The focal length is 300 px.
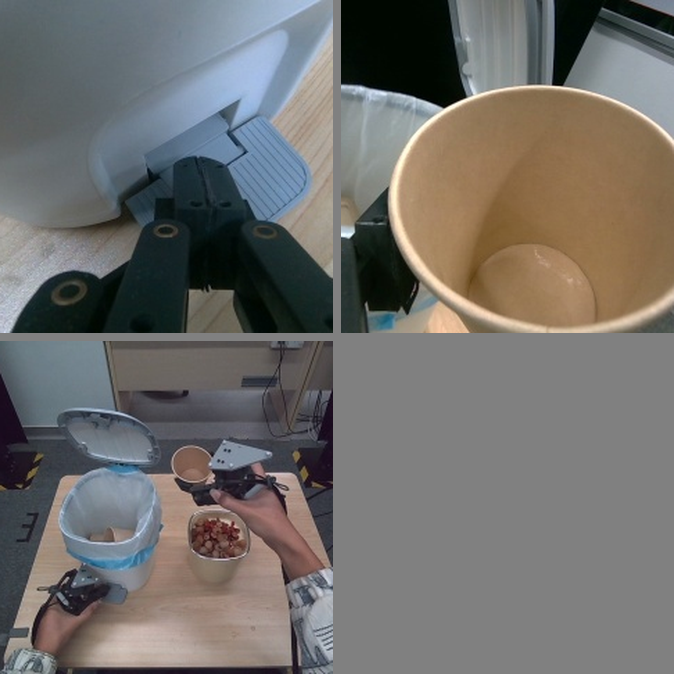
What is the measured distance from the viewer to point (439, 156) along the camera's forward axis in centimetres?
8.8

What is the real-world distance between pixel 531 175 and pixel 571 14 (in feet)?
4.201

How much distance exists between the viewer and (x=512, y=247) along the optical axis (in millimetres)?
163

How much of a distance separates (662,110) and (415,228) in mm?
1527

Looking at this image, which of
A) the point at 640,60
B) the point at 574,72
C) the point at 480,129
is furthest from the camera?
the point at 574,72

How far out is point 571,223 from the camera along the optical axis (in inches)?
5.40

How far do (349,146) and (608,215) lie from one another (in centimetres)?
29.0

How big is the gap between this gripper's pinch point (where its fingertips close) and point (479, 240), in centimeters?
4.7

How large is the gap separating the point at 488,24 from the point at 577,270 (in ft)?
0.702

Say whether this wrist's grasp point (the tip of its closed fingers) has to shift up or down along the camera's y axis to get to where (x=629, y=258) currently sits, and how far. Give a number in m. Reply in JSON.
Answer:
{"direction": "down", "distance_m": 0.023}

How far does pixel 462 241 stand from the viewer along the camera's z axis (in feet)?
0.406

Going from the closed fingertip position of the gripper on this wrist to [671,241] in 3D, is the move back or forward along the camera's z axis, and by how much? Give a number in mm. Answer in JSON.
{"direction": "back", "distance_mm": 39}

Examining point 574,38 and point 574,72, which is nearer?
point 574,38

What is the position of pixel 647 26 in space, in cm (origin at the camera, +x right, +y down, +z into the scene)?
(64.1, -64.2, 138.1)

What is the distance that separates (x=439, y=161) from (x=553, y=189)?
0.059 m

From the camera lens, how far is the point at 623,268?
0.099 m

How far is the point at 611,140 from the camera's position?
95 mm

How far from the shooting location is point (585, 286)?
0.137 m

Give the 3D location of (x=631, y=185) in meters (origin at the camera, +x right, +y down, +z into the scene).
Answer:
(0.038, 0.006, 0.093)

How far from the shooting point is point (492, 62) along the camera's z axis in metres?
0.276

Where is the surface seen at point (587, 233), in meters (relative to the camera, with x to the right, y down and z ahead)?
(0.035, 0.029, 0.131)

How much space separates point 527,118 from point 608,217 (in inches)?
1.84

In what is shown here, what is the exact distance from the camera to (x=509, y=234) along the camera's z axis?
159mm

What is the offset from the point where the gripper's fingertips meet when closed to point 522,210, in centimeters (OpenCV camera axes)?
(-0.1, 1.4, 3.3)

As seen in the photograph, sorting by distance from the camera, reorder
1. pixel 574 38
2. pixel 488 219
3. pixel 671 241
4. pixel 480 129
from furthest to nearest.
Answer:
pixel 574 38, pixel 488 219, pixel 480 129, pixel 671 241

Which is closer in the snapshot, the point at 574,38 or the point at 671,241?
the point at 671,241

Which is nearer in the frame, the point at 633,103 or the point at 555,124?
the point at 555,124
